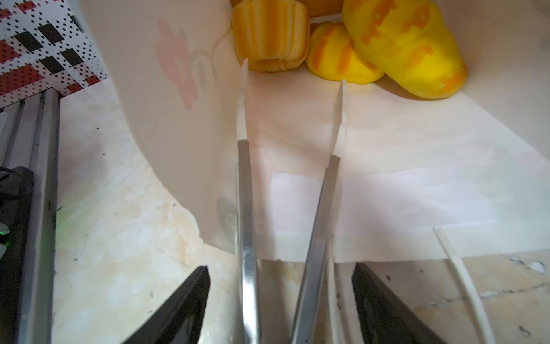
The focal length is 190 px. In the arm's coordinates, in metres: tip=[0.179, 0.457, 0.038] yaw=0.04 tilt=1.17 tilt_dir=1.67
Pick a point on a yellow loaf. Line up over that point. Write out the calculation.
Yellow loaf: at (270, 23)
Where the gripper would land: (283, 290)
Gap right in the image: about 0.000 m
Gap up in the image: about 0.204 m
Image right, in the arm's axes = (cos(yaw), sin(yaw)) = (cos(0.04), sin(0.04)) = (0.999, 0.040)
Image up, in the arm's axes = (-sin(yaw), cos(yaw)) = (-0.040, 0.999)
Move = gap right * image right + gap up * image up = 0.000 * (0.999, 0.040) + 0.204 * (-0.040, 0.999) = (-0.008, 0.204) m
New position = tip + move = (0.179, 0.457) + (-0.008, 0.204) = (0.171, 0.661) m
Distance to move = sqrt((-0.008)^2 + 0.204^2) = 0.204 m
Lined up before moving (within 0.02 m)? 0.204 >= 0.02, so no
